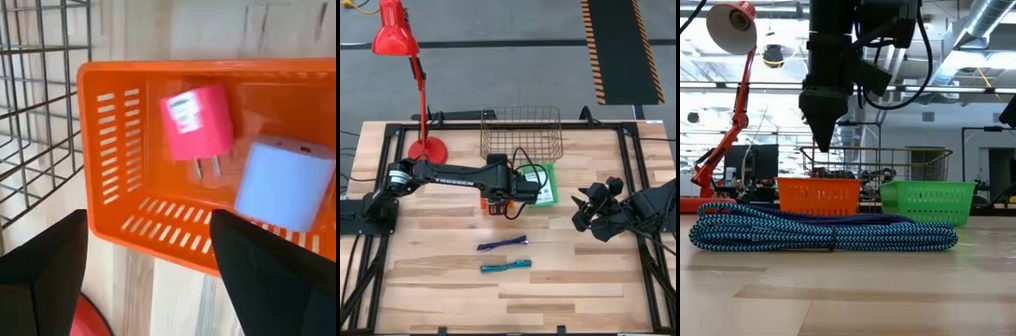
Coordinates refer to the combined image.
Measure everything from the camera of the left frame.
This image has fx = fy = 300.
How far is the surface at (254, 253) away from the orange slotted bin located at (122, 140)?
14.3 cm
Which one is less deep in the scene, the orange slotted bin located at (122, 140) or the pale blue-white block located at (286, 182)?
the pale blue-white block
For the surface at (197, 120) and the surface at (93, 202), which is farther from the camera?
the surface at (93, 202)
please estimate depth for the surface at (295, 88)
17.8 cm
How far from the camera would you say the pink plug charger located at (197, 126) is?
17.0 cm
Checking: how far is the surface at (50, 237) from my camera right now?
7.7 cm
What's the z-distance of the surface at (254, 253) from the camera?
8.1 cm
